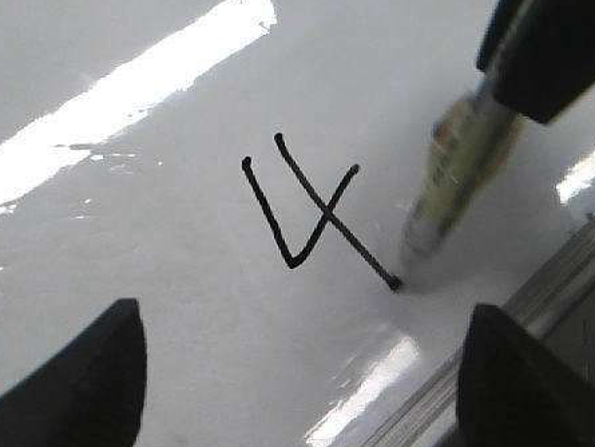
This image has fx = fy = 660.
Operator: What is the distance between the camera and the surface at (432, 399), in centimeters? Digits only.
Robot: 25.6
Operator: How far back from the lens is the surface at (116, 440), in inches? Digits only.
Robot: 4.1
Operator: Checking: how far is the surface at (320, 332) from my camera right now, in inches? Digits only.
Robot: 10.1
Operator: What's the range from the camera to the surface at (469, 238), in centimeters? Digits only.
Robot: 28.1
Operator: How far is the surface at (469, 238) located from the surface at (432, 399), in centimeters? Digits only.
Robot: 6.8
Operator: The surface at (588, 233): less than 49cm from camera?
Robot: yes
